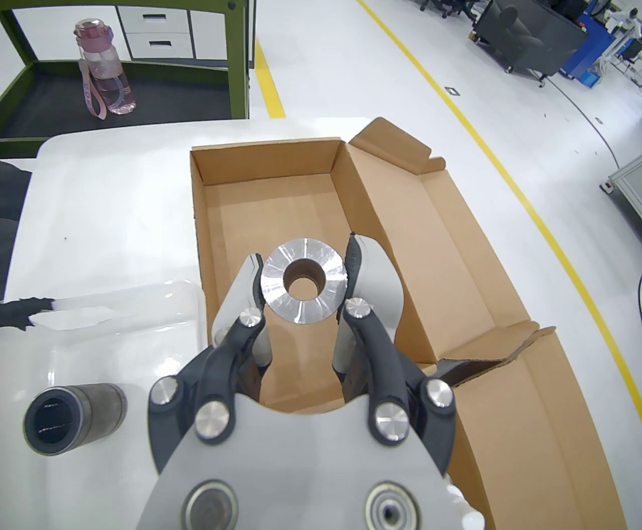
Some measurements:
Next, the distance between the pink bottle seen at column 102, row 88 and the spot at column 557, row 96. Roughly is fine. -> 411 centimetres.
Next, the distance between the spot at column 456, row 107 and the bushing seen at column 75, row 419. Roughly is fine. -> 242 centimetres.
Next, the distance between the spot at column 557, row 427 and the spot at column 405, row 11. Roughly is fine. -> 384 centimetres.
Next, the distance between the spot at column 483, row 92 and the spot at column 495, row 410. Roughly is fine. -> 273 centimetres.
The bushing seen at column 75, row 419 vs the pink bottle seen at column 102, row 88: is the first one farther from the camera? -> No.
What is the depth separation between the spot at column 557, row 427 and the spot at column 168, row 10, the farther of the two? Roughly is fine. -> 89 centimetres.
